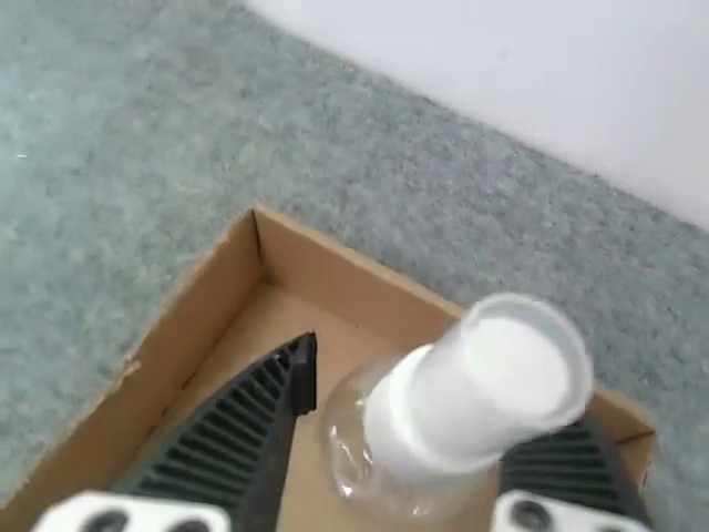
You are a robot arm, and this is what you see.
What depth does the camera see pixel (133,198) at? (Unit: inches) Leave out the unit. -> 9.3
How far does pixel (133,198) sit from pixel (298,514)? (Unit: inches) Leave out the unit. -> 6.3
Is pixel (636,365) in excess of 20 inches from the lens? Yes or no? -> no
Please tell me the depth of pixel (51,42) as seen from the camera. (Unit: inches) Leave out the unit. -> 10.8
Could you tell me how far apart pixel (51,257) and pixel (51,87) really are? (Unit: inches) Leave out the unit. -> 4.0
